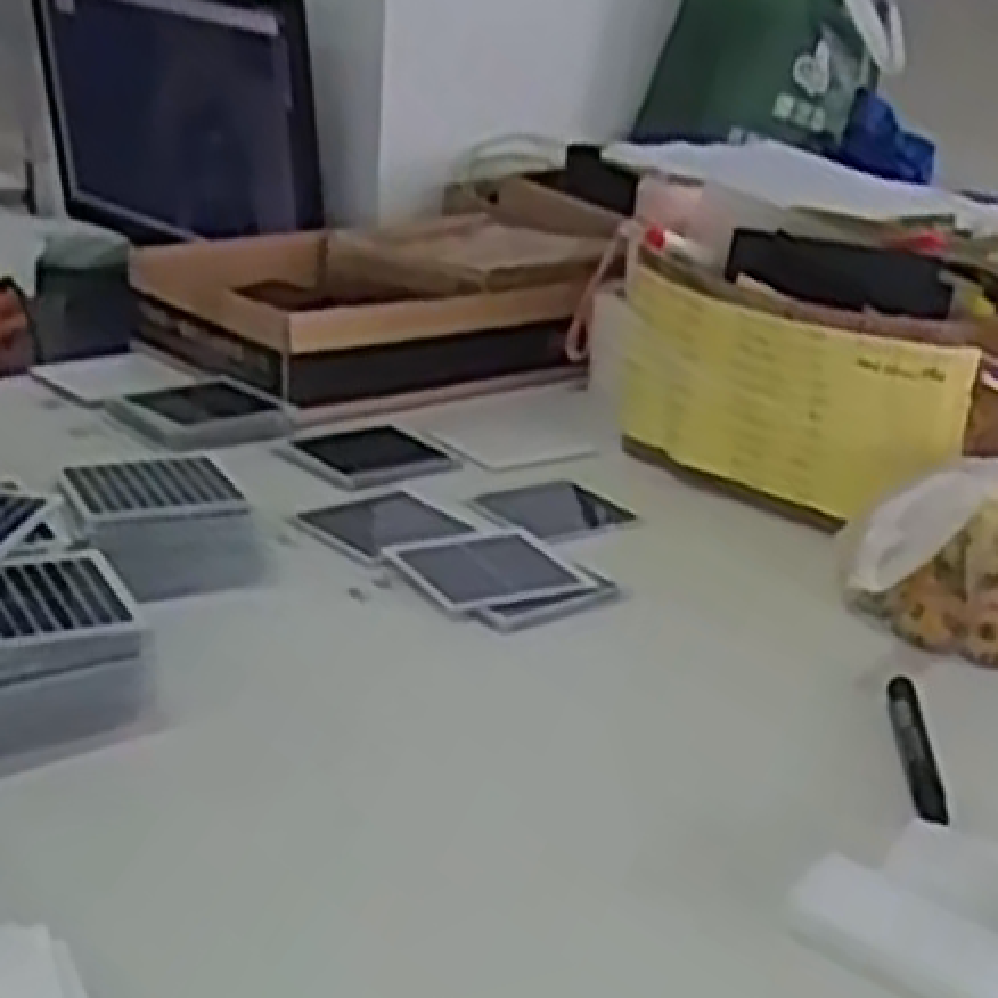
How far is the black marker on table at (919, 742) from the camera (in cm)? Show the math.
Edge pixels: (893, 676), (937, 826)
True size ≈ 7.1 cm
Size in the image = sqrt((937 - 893)^2 + (826 - 676)^2) = 156 px
Focal length ≈ 1670 px
Depth = focal length * true size / size in the image = 1670 * 7.1 / 156 = 76.0 cm
